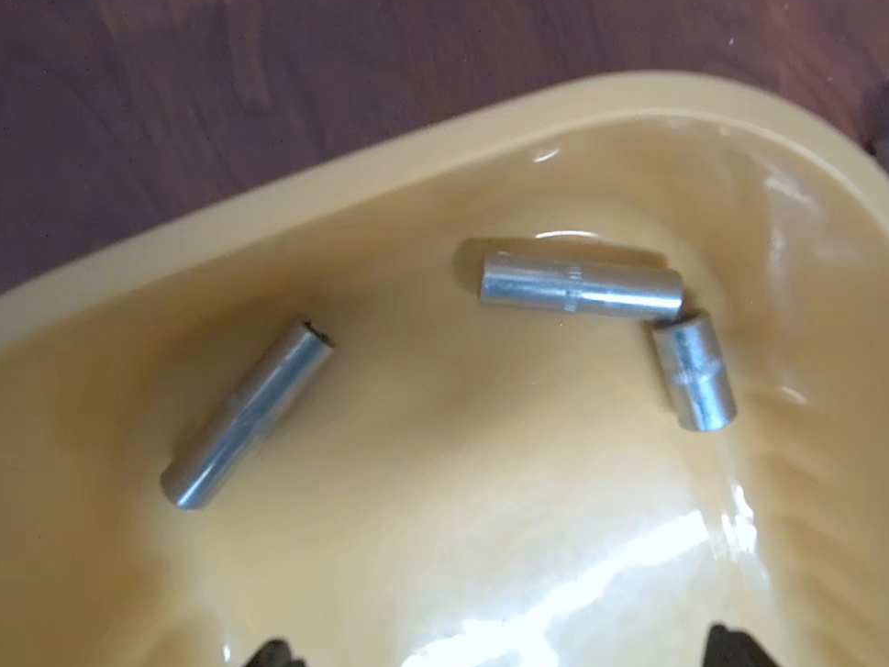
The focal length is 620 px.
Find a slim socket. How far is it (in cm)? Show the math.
Location: (619, 291)
Endpoints: (482, 277), (684, 296)
Size in the image = sqrt((684 - 482)**2 + (296 - 277)**2) = 203 px
True size ~ 4.8 cm
Depth = focal length * true size / size in the image = 620 * 4.8 / 203 = 14.7 cm
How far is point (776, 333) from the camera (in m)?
0.137
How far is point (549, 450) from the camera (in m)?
0.153
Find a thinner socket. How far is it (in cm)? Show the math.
Location: (289, 363)
Endpoints: (172, 503), (317, 330)
Size in the image = sqrt((317 - 172)**2 + (503 - 330)**2) = 226 px
True size ~ 4.7 cm
Depth = focal length * true size / size in the image = 620 * 4.7 / 226 = 12.9 cm
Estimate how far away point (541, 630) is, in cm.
15.6
